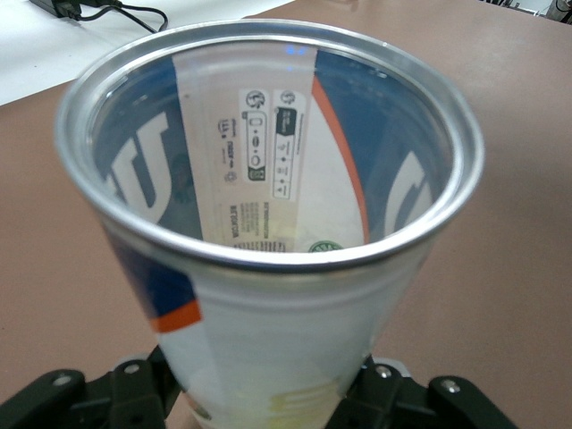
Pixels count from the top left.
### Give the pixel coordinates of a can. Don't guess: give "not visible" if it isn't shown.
column 267, row 223

